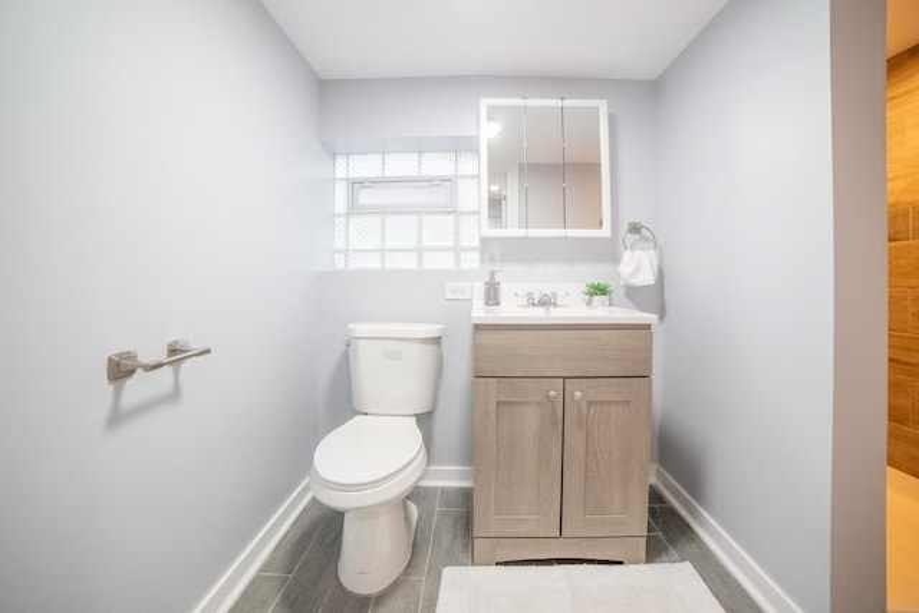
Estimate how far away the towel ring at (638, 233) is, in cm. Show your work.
Edges: (622, 239), (656, 240)
Actual size ≈ 17.9 cm
Apparent size = √((656 − 622)² + (240 − 239)²) = 34 px
Focal length ≈ 330 px
Distance = focal length × actual size / apparent size = 330 × 17.9 / 34 = 173.7 cm
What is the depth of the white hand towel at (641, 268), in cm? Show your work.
Edges: (618, 268), (658, 268)
Actual size ≈ 19.2 cm
Apparent size = 658 − 618 = 40 px
Distance = focal length × actual size / apparent size = 330 × 19.2 / 40 = 158.4 cm
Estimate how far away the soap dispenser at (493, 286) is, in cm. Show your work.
Edges: (491, 270), (492, 306)
Actual size ≈ 17.8 cm
Apparent size = √((492 − 491)² + (306 − 270)²) = 36 px
Distance = focal length × actual size / apparent size = 330 × 17.8 / 36 = 163.2 cm
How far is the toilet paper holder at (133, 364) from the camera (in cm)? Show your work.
Edges: (106, 373), (210, 348)
Actual size ≈ 24.6 cm
Apparent size = √((210 − 106)² + (373 − 348)²) = 107 px
Distance = focal length × actual size / apparent size = 330 × 24.6 / 107 = 75.9 cm
